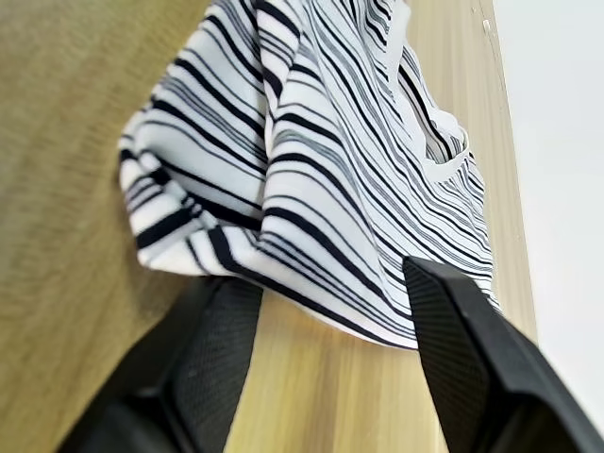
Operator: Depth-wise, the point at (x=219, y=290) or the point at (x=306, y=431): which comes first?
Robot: point at (x=219, y=290)
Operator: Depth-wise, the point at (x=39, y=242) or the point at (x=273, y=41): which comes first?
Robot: point at (x=39, y=242)
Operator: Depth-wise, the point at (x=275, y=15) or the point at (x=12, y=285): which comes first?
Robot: point at (x=12, y=285)
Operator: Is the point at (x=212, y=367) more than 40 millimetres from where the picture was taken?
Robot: Yes
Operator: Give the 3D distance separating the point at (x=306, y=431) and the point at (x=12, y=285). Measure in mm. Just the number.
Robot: 124
